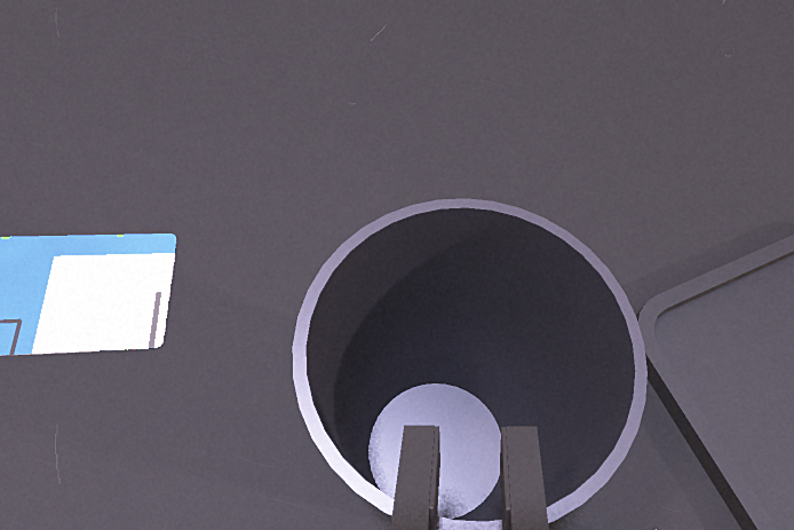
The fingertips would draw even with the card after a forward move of 4.9 inches.
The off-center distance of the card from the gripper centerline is 6.5 inches left.
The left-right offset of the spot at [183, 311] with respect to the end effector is 4.7 inches left.
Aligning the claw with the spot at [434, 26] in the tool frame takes 0.9 inches left and 1.2 inches up.
